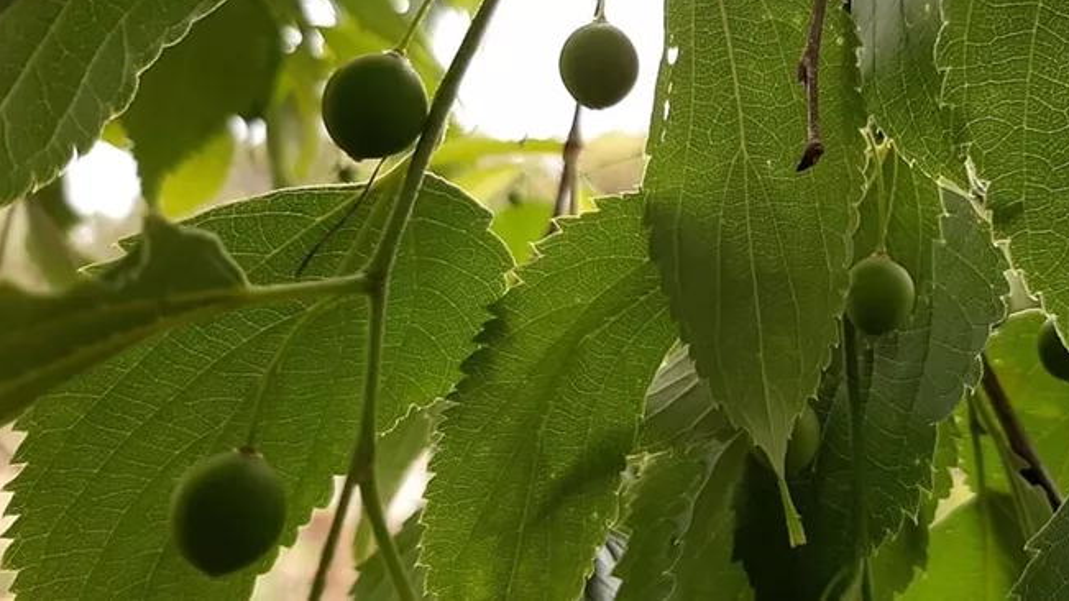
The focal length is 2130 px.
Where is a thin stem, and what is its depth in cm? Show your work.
Position in the image: (1018, 435)
Opposite edges: (981, 363), (1056, 509)
Apparent size = √((1056 − 981)² + (509 − 363)²) = 164 px
True size ≈ 2.0 cm
Depth = focal length × true size / apparent size = 2130 × 2.0 / 164 = 26.0 cm
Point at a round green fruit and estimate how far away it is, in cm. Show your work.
Position in the image: (227, 511)
Opposite edges: (199, 568), (256, 452)
Apparent size = √((256 − 199)² + (568 − 452)²) = 129 px
True size ≈ 1.1 cm
Depth = focal length × true size / apparent size = 2130 × 1.1 / 129 = 18.2 cm
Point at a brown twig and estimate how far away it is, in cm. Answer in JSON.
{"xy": [815, 51], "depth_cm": 19.8}
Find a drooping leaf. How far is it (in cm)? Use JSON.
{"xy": [747, 173], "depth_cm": 21.0}
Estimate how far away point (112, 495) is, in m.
0.216
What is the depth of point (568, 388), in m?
0.224
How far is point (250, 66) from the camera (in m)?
0.331
